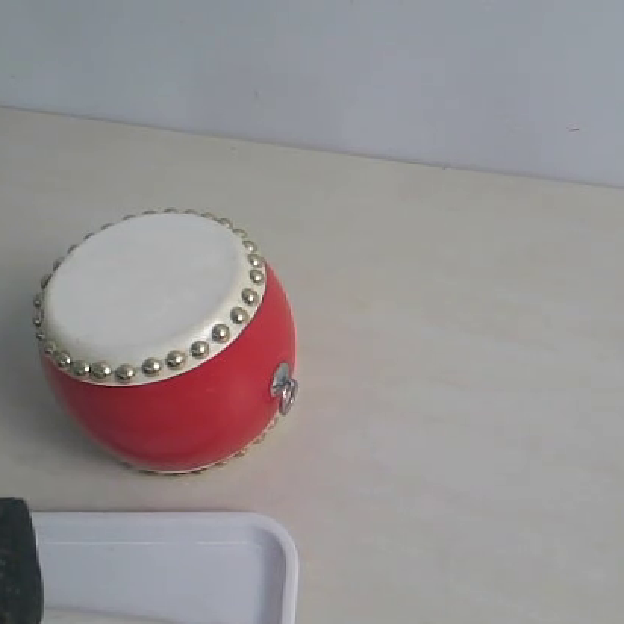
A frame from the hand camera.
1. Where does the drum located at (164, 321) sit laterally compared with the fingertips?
3.0 inches left
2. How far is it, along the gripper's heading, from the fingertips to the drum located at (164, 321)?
~9.8 inches
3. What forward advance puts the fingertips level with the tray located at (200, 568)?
~8.9 inches
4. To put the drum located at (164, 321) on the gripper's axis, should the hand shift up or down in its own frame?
Down
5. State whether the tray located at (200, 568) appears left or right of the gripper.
Left
